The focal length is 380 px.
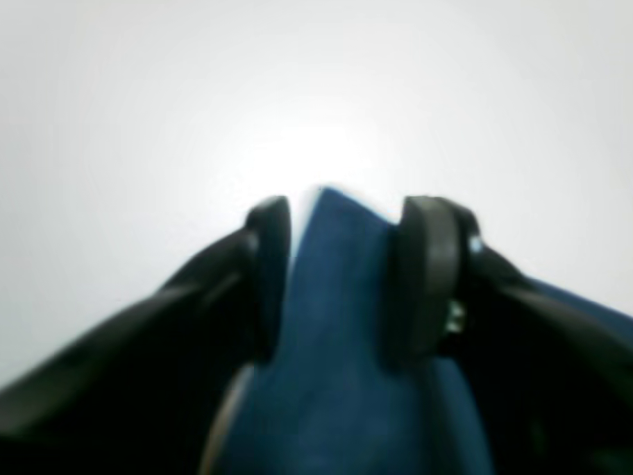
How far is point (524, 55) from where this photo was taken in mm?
158

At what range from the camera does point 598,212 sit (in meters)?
0.14

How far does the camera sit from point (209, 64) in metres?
0.14

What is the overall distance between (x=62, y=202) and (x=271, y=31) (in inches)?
3.75

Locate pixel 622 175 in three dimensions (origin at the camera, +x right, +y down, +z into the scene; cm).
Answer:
(12.8, -2.6, 14.6)

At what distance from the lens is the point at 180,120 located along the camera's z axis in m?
0.14

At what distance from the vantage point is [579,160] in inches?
5.74

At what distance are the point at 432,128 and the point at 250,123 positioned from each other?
2.70 inches

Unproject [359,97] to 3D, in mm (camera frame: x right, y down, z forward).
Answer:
(17, -53, 144)

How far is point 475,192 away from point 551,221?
3.2 centimetres

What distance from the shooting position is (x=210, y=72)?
0.14 meters

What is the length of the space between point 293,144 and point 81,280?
0.258 ft

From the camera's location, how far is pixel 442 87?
14.9 cm

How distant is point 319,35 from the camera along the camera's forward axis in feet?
0.49

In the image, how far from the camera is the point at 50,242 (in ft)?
0.39

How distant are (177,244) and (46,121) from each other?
0.196ft

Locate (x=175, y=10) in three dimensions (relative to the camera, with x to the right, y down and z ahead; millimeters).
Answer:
(-52, -85, 147)

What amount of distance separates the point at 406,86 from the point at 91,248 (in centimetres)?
12.4
